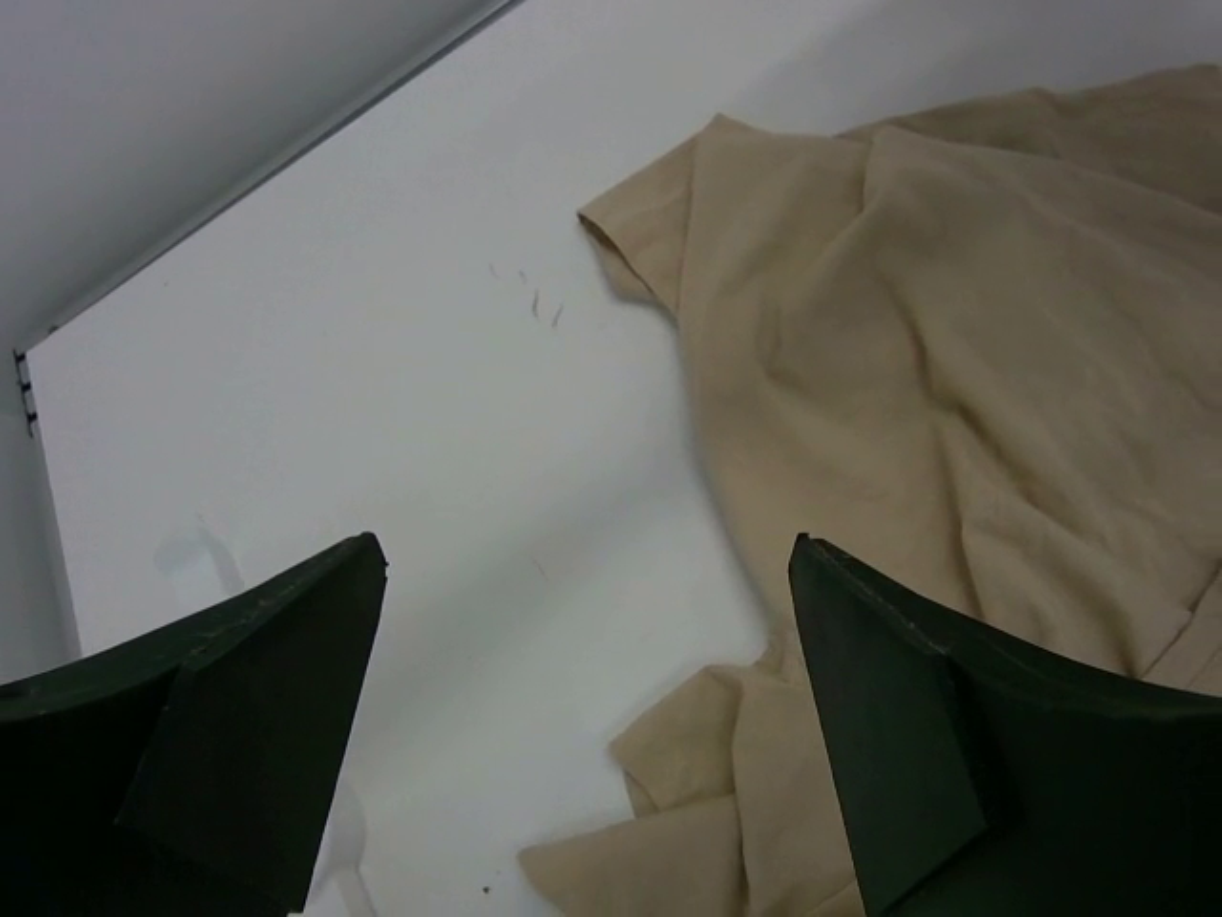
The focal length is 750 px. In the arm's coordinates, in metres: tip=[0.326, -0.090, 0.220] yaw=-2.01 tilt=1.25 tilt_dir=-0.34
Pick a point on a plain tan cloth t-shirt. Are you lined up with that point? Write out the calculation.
Plain tan cloth t-shirt: at (948, 314)
Going straight down, the gripper lands at: (743, 657)
Offset right in the picture ≈ 0.105 m
Offset up in the picture ≈ 0.139 m
Picture right, in the arm's axes = (cos(yaw), sin(yaw)) = (cos(-2.01), sin(-2.01)) = (-0.425, -0.905)
Picture up, in the arm's axes = (-sin(yaw), cos(yaw)) = (0.905, -0.425)
Move = offset right × picture right + offset up × picture up = 0.105 × (-0.425, -0.905) + 0.139 × (0.905, -0.425) = (0.081, -0.154) m
Goal = tip + move = (0.326, -0.090) + (0.081, -0.154) = (0.407, -0.244) m
Length of the move = √(0.081² + (-0.154)²) = 0.174 m
Lined up (within 0.02 m)? 0.174 ≥ 0.02, so no
